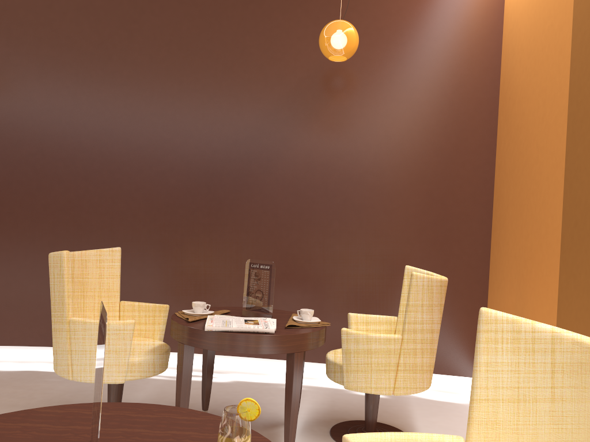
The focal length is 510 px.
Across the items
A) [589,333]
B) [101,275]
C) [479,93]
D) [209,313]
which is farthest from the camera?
[479,93]

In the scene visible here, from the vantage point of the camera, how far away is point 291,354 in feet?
8.44

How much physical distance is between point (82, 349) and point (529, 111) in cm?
304

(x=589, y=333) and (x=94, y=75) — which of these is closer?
(x=589, y=333)

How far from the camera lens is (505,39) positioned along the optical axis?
411 centimetres

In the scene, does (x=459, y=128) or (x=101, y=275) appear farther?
(x=459, y=128)

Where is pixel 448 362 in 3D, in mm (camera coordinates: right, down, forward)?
(1257, 1163, 4183)

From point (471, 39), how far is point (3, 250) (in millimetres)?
4242

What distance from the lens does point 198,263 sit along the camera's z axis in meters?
4.37

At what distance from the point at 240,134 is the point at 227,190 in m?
0.49

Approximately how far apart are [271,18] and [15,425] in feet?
12.9

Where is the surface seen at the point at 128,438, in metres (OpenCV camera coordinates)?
(-0.39, 0.51, 1.19)

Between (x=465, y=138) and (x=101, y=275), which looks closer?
(x=101, y=275)

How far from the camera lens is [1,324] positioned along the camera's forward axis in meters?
4.19

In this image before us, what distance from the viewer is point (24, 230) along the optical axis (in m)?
4.24

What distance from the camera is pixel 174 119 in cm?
439

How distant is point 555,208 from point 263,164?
236 cm

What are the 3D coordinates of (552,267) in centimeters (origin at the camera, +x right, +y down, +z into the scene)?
(139, 25, 276)

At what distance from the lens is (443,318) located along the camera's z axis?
4201 mm

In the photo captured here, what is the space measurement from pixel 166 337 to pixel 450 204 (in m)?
2.63

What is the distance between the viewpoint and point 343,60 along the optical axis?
12.7ft

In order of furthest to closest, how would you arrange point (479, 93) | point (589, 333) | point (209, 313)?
1. point (479, 93)
2. point (209, 313)
3. point (589, 333)

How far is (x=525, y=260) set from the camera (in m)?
3.25
